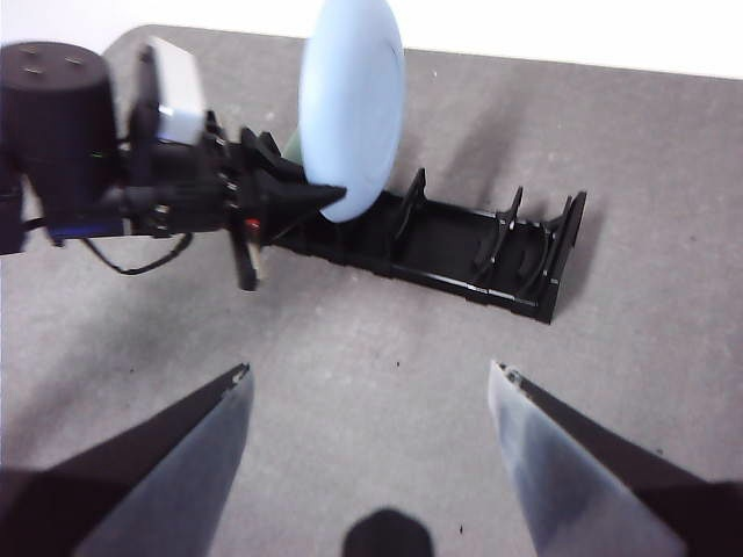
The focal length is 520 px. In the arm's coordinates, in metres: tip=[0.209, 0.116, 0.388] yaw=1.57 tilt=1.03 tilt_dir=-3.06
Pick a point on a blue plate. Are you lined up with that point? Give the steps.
Blue plate: pixel (351, 103)
Spot straight below the gripper: below the image
Offset right in the image ≈ -0.043 m
Offset up in the image ≈ 0.322 m
Image right, in the arm's axes = (cos(yaw), sin(yaw)) = (cos(1.57), sin(1.57)) = (0.001, 1.000)
Image up, in the arm's axes = (-sin(yaw), cos(yaw)) = (-1.000, 0.001)
Move = offset right × image right + offset up × image up = -0.043 × (0.001, 1.000) + 0.322 × (-1.000, 0.001) = (-0.322, -0.043) m
Target = tip + move = (0.209, 0.116) + (-0.322, -0.043) = (-0.113, 0.073) m
Length of the move = √((-0.322)² + (-0.043)²) = 0.325 m
Lined up (within 0.02 m)? 0.325 ≥ 0.02, so no
